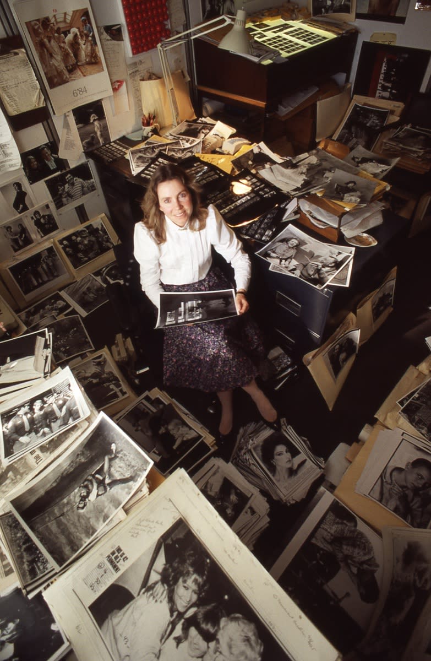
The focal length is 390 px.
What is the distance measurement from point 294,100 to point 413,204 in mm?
1067

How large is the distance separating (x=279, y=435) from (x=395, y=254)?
1.14 meters

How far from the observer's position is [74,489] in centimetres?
93

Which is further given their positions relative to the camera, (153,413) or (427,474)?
(153,413)

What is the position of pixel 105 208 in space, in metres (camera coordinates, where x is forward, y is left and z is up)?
(2.72, 0.76, 0.84)

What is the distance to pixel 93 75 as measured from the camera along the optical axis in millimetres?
2090

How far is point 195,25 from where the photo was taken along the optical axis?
7.79 ft

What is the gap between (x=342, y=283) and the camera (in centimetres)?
167

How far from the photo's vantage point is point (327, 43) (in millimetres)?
2461

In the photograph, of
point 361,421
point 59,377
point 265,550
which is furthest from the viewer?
point 361,421

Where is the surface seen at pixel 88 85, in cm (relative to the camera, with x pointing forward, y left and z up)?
(209, 68, 131)

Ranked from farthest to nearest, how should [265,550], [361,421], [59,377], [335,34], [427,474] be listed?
[335,34] > [361,421] > [265,550] > [427,474] > [59,377]

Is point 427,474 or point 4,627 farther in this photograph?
point 427,474

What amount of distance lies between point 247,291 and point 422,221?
178 centimetres

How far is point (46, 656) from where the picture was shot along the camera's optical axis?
83 cm

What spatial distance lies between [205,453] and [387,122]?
8.14ft

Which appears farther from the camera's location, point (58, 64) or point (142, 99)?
point (142, 99)

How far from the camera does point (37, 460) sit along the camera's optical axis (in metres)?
1.02

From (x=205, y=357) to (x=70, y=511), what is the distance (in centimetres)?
98

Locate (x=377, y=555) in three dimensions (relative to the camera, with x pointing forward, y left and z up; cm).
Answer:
(130, -54, -74)

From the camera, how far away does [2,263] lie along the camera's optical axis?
2.31 meters

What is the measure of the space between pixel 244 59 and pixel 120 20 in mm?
678

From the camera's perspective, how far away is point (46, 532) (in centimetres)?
88
